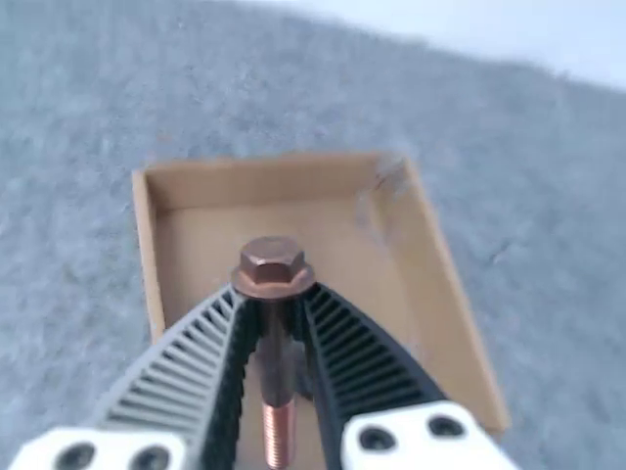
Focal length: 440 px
**Question:** In this photo, does the spot at (267, 254) lie less than 0.15 m from the point the shot was taken from?
**Answer:** yes

**Question:** Distance, the spot at (330, 127) to the bolt near (272, 269)? Answer in a sentence.
**Answer:** I get 0.192 m.

**Question:** Quick one: the spot at (217, 149) nearer the lens than the bolt near (272, 269)?
**Answer:** no

